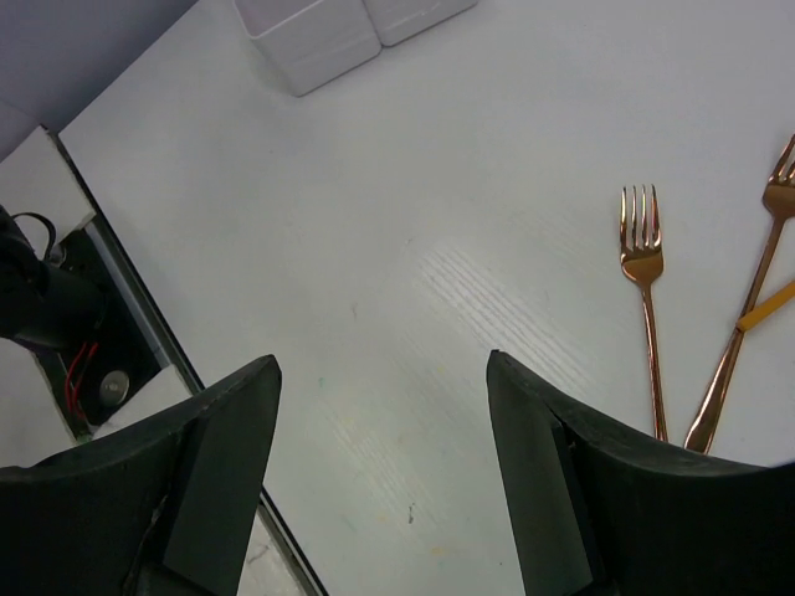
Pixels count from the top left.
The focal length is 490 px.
**Forward gap along the gripper's axis between gripper tips and the copper fork at pixel (641,255) (cm)? Just the number.**
13.2

**What's the straight-line gap from fingertip to the copper handle at pixel (704,425) (cm)? Just the number.**
20.7

**Relative to where the hand is now, is the copper fork at pixel (641,255) left or right?**
right

